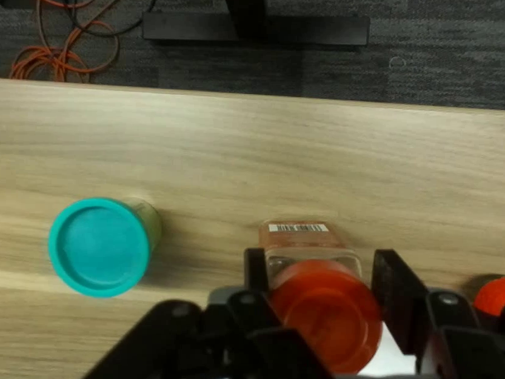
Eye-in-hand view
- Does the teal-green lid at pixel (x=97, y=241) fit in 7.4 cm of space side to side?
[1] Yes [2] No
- [1]
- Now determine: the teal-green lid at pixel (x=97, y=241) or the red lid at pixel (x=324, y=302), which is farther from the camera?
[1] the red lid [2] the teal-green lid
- [2]
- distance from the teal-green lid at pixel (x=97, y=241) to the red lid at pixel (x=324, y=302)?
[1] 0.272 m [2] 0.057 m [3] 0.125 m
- [3]
